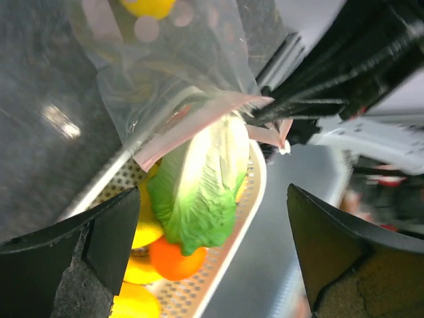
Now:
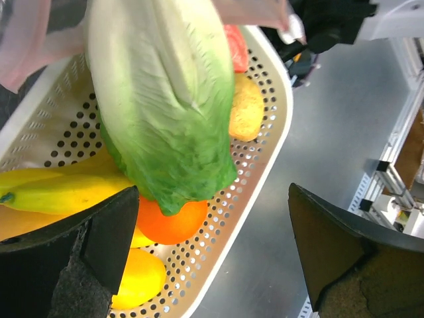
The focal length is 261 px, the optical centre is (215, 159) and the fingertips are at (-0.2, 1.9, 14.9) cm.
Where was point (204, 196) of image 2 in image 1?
[217, 243]
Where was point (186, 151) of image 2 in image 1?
[217, 213]
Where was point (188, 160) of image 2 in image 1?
[216, 219]
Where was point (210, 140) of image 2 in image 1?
[231, 208]
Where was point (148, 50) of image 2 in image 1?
[216, 157]
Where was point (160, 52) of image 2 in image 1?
[222, 159]
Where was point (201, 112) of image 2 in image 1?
[232, 192]
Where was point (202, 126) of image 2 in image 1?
[231, 200]
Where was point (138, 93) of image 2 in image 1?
[202, 178]
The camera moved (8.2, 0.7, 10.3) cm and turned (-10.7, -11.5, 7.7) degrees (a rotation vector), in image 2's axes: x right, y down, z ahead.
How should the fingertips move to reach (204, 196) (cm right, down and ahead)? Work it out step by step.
Same point in image 1: (217, 243)
Lens distortion: small
Corrected for the turn = (217, 243) rotated by (10.7, 11.5, -7.7) degrees = (277, 189)
Parallax in x = 277 - 204 = 73 px
Pixels from centre = 277 - 215 = 62 px
Depth = (focal length * move right - pixels from centre * move ahead) / parallax = (261 * 8.2 - 62 * 10.3) / 73 = (2140.2 - 638.6) / 73 = 1501.6 / 73 = 20.6 cm
Right of the camera = (x - centre x) * depth / focal length = (204 - 215) * 20.6 / 261 = -0.9 cm
Down from the camera = (y - centre y) * depth / focal length = (196 - 159) * 20.6 / 261 = 2.9 cm
Offset = (right, down, depth) - fingertips = (-0.9, 2.9, 20.6) - (-0.2, 1.9, 14.9) = (-0.7, 1.0, 5.7) cm
Between the fingers? no
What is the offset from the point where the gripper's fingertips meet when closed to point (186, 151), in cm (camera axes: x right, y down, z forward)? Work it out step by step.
Same point in image 1: (217, 213)
Lens distortion: small
Corrected for the turn = (217, 213) rotated by (10.7, 11.5, -7.7) degrees = (274, 160)
Parallax in x = 274 - 186 = 88 px
Pixels from centre = 274 - 215 = 59 px
Depth = (focal length * move right - pixels from centre * move ahead) / parallax = (261 * 8.2 - 59 * 10.3) / 88 = (2140.2 - 607.7) / 88 = 1532.5 / 88 = 17.4 cm
Right of the camera = (x - centre x) * depth / focal length = (186 - 215) * 17.4 / 261 = -1.9 cm
Down from the camera = (y - centre y) * depth / focal length = (151 - 159) * 17.4 / 261 = -0.5 cm
Offset = (right, down, depth) - fingertips = (-1.9, -0.5, 17.4) - (-0.2, 1.9, 14.9) = (-1.7, -2.4, 2.5) cm
Between the fingers? no
